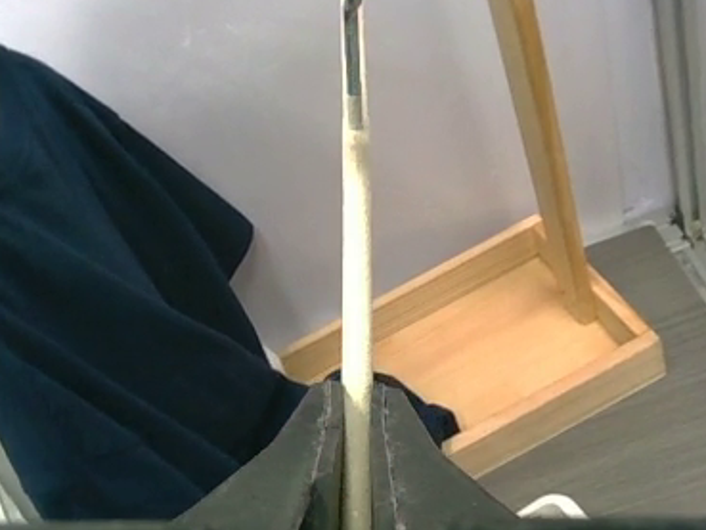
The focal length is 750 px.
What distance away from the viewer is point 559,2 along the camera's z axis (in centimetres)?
72.2

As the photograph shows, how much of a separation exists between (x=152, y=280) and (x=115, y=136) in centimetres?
14.0

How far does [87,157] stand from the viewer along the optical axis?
61.8 cm

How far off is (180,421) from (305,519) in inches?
17.50

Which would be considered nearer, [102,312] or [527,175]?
[102,312]

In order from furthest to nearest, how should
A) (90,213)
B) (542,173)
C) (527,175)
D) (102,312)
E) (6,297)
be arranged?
1. (527,175)
2. (542,173)
3. (90,213)
4. (102,312)
5. (6,297)

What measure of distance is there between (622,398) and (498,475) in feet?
0.458

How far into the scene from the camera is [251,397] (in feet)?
1.957

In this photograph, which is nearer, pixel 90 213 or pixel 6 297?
pixel 6 297

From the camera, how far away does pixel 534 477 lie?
66.8 centimetres

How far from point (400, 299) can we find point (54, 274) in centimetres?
46.7

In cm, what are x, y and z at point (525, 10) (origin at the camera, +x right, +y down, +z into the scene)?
(12.0, -17.7, 53.3)

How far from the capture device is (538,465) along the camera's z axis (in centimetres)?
67.4

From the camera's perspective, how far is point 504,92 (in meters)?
0.767

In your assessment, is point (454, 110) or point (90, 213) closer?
point (90, 213)

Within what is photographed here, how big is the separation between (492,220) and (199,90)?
1.159ft

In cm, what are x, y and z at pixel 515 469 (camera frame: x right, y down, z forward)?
(15.0, 18.9, 68.1)

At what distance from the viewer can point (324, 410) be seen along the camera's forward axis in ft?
0.415

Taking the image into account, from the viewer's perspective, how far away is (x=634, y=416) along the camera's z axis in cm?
67.4

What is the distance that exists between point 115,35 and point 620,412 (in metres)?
0.576

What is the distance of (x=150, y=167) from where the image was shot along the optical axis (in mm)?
702

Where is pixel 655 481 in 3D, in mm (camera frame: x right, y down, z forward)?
(257, 184, 622)

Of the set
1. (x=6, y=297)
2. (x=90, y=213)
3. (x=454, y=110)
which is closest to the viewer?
(x=6, y=297)
